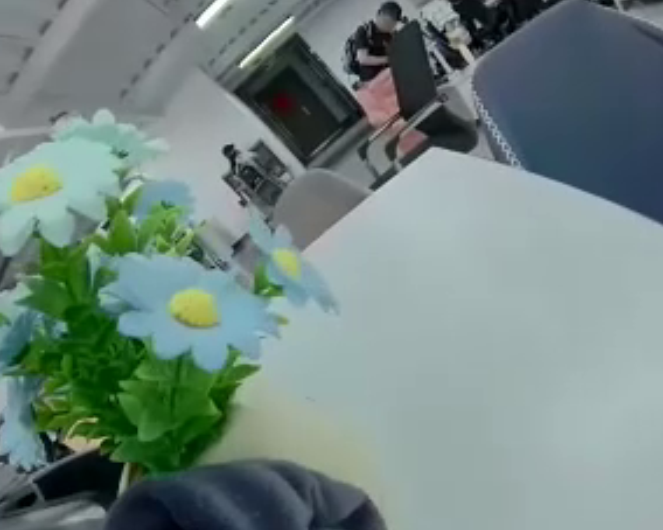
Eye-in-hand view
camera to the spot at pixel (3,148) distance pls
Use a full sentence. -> The spot at pixel (3,148) is at a depth of 121.3 centimetres.
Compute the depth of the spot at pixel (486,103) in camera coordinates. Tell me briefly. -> The spot at pixel (486,103) sits 42.8 centimetres from the camera.
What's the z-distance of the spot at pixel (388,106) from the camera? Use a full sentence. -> The distance from the camera to the spot at pixel (388,106) is 327.6 centimetres.
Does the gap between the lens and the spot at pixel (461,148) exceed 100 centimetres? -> Yes
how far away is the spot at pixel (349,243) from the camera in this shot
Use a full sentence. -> The photo places the spot at pixel (349,243) at a depth of 42.7 centimetres.
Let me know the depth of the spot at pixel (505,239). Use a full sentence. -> The photo places the spot at pixel (505,239) at a depth of 23.4 centimetres.
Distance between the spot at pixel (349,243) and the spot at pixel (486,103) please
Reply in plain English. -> Straight-line distance, the spot at pixel (349,243) to the spot at pixel (486,103): 24.5 centimetres.
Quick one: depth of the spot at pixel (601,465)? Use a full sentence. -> The camera sees the spot at pixel (601,465) at a depth of 9.5 centimetres.
